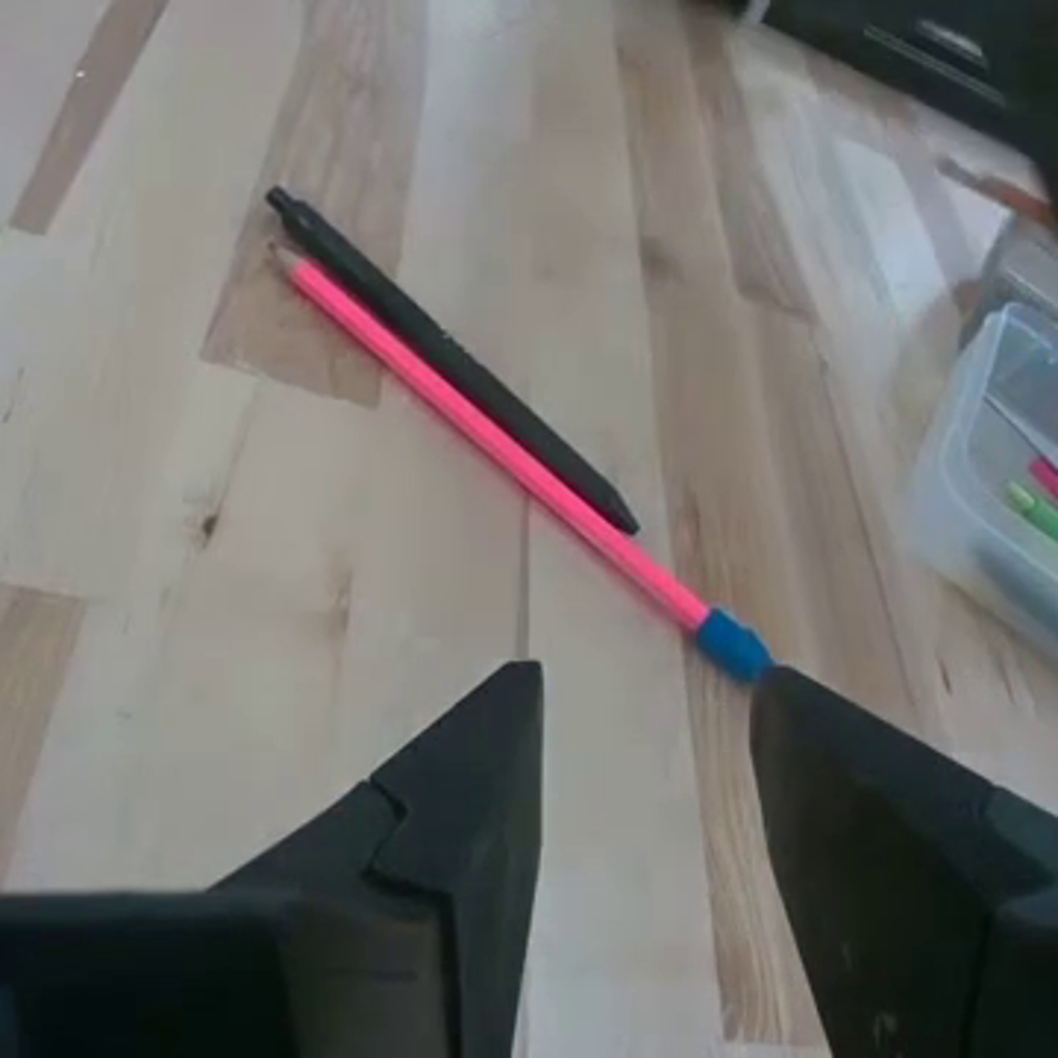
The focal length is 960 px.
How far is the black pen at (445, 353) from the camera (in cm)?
27.8
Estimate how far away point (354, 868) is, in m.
0.061
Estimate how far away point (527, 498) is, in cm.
25.9
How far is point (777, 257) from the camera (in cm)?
40.0
